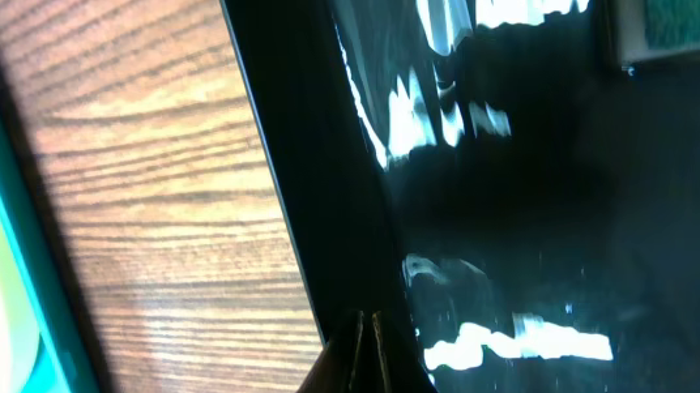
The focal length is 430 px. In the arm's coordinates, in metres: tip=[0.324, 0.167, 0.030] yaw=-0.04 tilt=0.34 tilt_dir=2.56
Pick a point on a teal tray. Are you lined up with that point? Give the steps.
Teal tray: pixel (64, 381)
Where the gripper would land: (404, 260)
Gap right in the picture ≈ -0.135 m
Gap up in the picture ≈ -0.066 m
Picture right, in the arm's axes = (cos(yaw), sin(yaw)) = (cos(-0.04), sin(-0.04)) = (0.999, -0.040)
Picture up, in the arm's axes = (-sin(yaw), cos(yaw)) = (0.040, 0.999)
Move = gap right · picture right + gap up · picture up = -0.135 · (0.999, -0.040) + (-0.066) · (0.040, 0.999) = (-0.138, -0.061) m
Target = tip + move = (0.324, 0.167) + (-0.138, -0.061) = (0.186, 0.106) m
Length of the move = √((-0.138)² + (-0.061)²) = 0.151 m
Lined up (within 0.02 m)? 0.151 ≥ 0.02, so no
